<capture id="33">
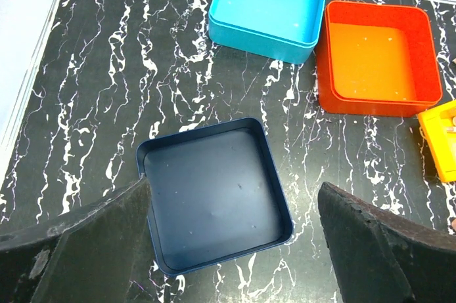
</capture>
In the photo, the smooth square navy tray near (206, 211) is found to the left of the gripper.
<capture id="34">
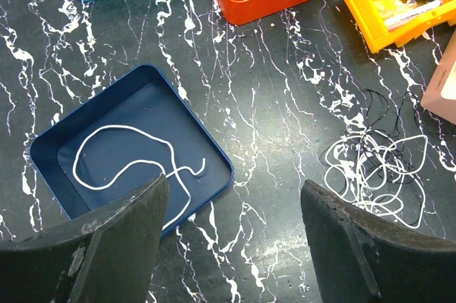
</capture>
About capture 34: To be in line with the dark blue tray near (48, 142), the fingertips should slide 0.234 m to the left.
